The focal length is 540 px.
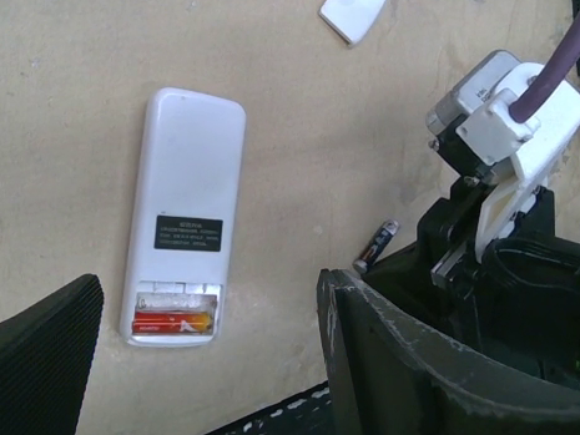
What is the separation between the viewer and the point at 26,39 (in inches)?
9.54

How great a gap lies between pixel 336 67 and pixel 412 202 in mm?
111

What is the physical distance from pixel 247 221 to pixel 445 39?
208mm

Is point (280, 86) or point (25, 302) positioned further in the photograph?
point (280, 86)

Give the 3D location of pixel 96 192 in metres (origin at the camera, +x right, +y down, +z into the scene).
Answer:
(-0.099, -0.013, 0.266)

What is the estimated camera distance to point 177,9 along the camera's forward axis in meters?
0.283

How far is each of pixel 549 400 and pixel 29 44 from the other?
0.258 meters

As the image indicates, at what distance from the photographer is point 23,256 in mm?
248

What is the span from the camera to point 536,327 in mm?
242

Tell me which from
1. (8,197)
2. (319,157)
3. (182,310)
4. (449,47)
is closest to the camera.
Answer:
(8,197)

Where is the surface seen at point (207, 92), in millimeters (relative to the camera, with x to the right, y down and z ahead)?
(-47, -70, 296)

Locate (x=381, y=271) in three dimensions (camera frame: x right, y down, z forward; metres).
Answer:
(0.055, 0.033, 0.338)

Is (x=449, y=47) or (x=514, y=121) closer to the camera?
(x=514, y=121)

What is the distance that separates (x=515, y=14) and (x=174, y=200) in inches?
13.07

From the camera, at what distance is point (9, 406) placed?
0.085 metres

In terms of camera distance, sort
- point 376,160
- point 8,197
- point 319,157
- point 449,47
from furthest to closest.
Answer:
point 449,47
point 376,160
point 319,157
point 8,197

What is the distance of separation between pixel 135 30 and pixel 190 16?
3.3cm

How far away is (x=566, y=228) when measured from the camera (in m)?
0.490

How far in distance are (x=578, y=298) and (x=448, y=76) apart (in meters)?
0.219

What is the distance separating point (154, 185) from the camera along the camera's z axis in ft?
0.863

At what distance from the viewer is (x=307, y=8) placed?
329 millimetres

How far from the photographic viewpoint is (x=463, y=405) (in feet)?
0.212
